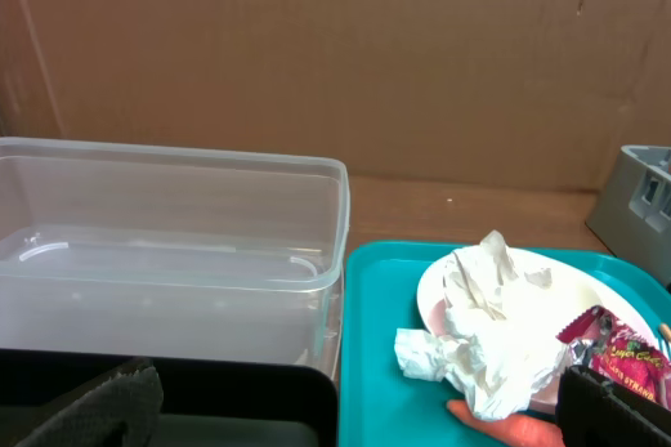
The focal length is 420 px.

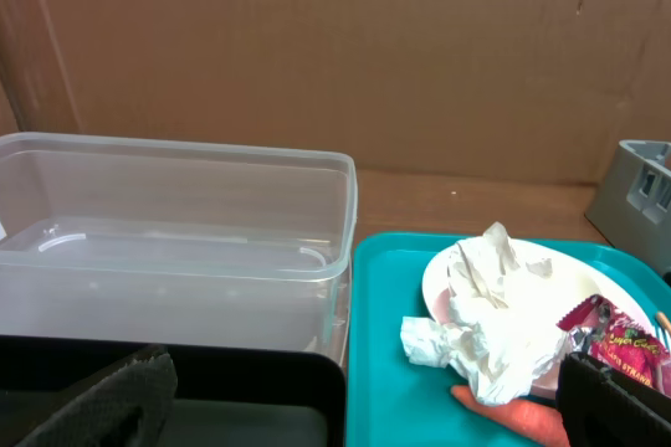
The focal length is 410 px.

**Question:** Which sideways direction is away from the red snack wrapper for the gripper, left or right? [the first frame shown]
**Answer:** left

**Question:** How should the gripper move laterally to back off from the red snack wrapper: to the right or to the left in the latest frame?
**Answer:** left

